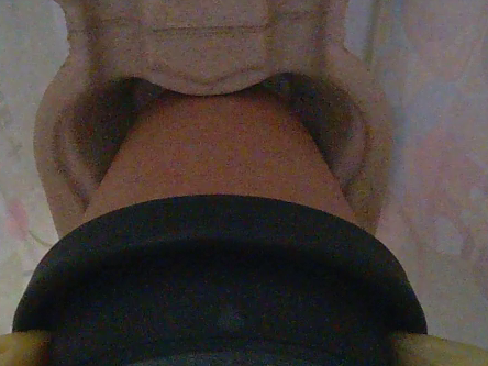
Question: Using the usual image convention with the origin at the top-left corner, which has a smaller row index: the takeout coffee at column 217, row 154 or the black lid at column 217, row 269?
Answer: the takeout coffee

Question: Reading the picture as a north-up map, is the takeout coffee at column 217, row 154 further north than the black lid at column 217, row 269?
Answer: yes

